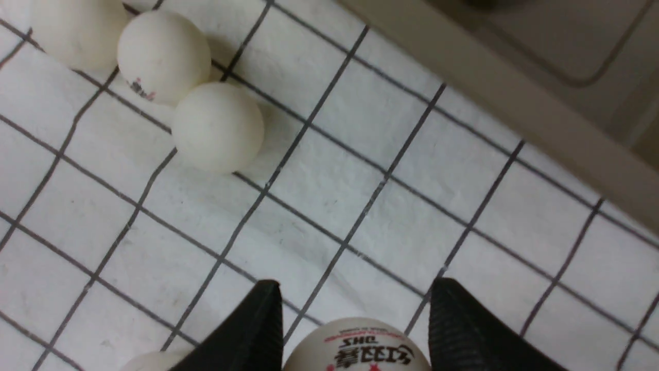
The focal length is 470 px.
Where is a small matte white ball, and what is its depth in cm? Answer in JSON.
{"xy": [218, 129], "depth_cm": 20.0}
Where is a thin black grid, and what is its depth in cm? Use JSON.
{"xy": [88, 78], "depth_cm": 23.4}
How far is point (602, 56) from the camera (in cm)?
23.5
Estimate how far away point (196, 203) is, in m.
0.230
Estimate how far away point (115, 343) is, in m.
0.226
